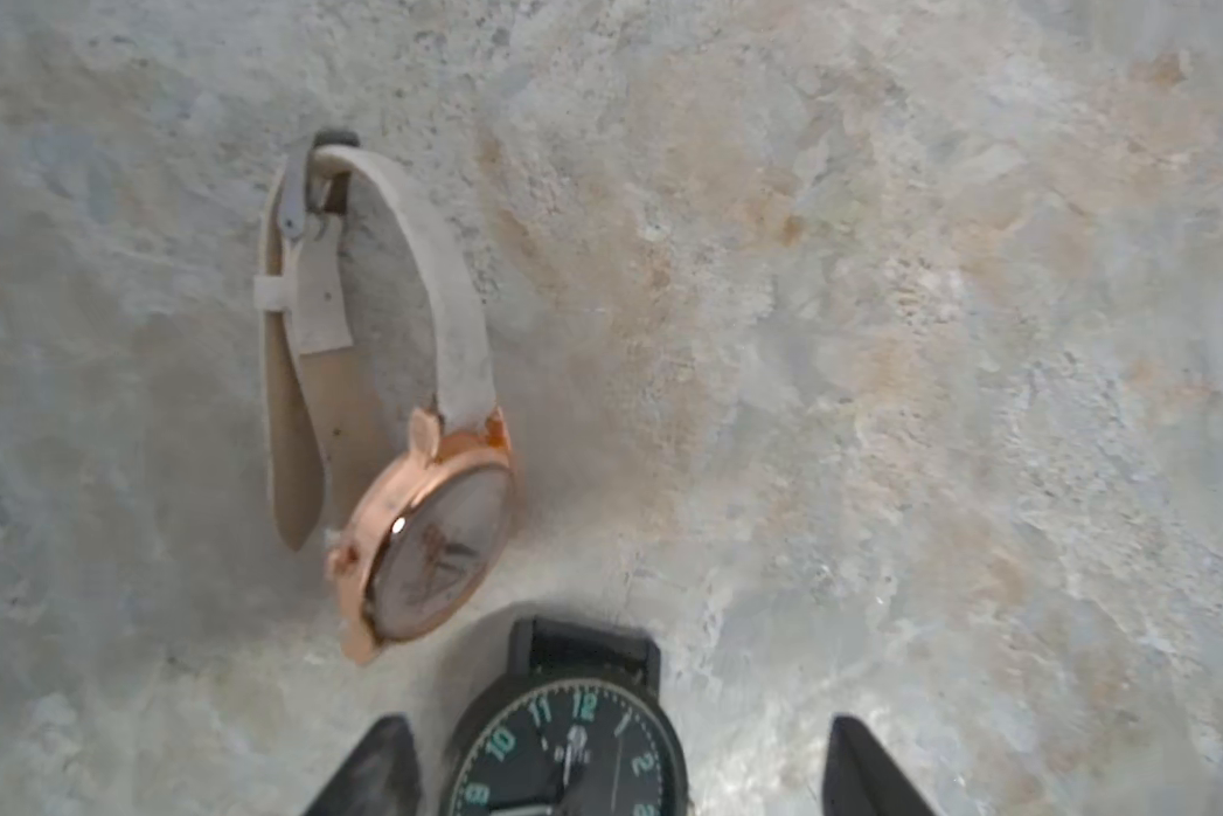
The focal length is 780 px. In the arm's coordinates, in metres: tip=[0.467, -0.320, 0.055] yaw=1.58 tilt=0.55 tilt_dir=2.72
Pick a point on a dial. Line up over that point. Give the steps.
Dial: at (564, 803)
Spot straight below the gripper: (572, 639)
Offset right in the picture ≈ -0.002 m
Offset up in the picture ≈ -0.022 m
Picture right, in the arm's axes = (cos(yaw), sin(yaw)) = (cos(1.58), sin(1.58)) = (-0.009, 1.000)
Picture up, in the arm's axes = (-sin(yaw), cos(yaw)) = (-1.000, -0.009)
Move = offset right · picture right + offset up · picture up = -0.002 · (-0.009, 1.000) + (-0.022) · (-1.000, -0.009) = (0.022, -0.002) m
Goal = tip + move = (0.467, -0.320) + (0.022, -0.002) = (0.489, -0.322) m
Distance to move = √(0.022² + (-0.002)²) = 0.022 m
Lined up to begin with (within 0.02 m)? 0.022 ≥ 0.02, so no
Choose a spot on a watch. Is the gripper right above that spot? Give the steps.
Watch: at (417, 506)
Spot straight below the gripper: (572, 639)
Offset right in the picture ≈ -0.025 m
Offset up in the picture ≈ 0.026 m
Picture right, in the arm's axes = (cos(yaw), sin(yaw)) = (cos(1.58), sin(1.58)) = (-0.009, 1.000)
Picture up, in the arm's axes = (-sin(yaw), cos(yaw)) = (-1.000, -0.009)
Move = offset right · picture right + offset up · picture up = -0.025 · (-0.009, 1.000) + 0.026 · (-1.000, -0.009) = (-0.026, -0.025) m
Goal = tip + move = (0.467, -0.320) + (-0.026, -0.025) = (0.441, -0.345) m
Distance to move = √((-0.026)² + (-0.025)²) = 0.036 m
Lined up (within 0.02 m)? 0.036 ≥ 0.02, so no
